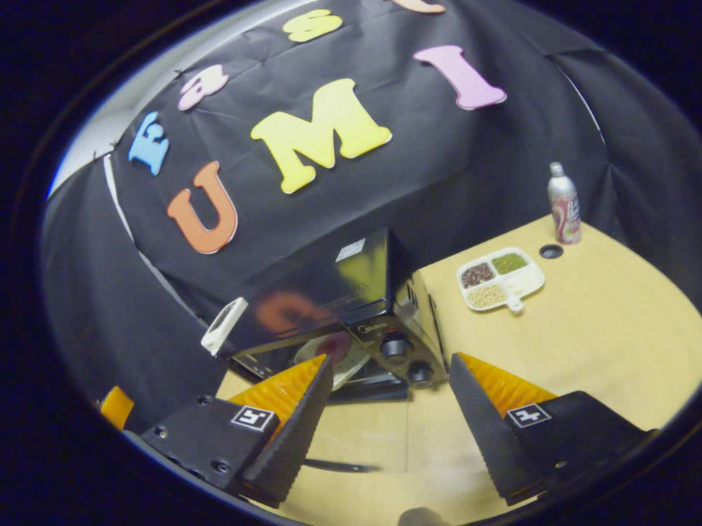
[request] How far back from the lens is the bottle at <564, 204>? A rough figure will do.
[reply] 0.29 m
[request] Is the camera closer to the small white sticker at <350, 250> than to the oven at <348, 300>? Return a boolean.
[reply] False
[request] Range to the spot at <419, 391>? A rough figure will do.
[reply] 0.29 m
